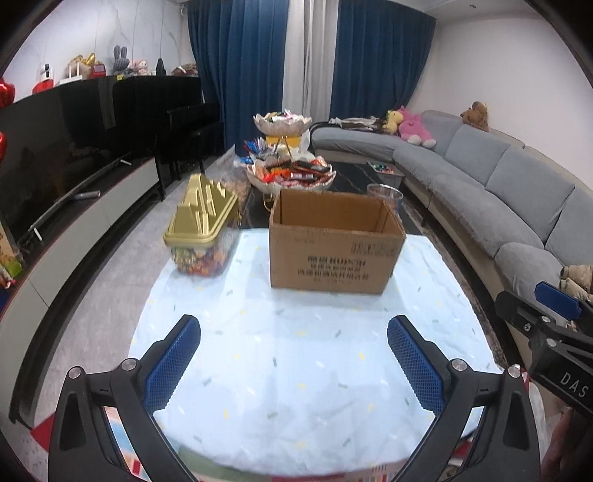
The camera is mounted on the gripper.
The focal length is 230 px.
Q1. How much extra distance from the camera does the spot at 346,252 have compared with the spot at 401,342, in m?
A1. That's about 0.285 m.

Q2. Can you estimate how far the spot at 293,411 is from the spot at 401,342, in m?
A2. Somewhere around 0.260 m.

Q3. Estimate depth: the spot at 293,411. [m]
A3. Its depth is about 0.267 m.

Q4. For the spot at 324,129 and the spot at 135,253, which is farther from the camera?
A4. I think the spot at 324,129.

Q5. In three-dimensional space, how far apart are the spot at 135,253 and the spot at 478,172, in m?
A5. About 2.530 m, straight-line.

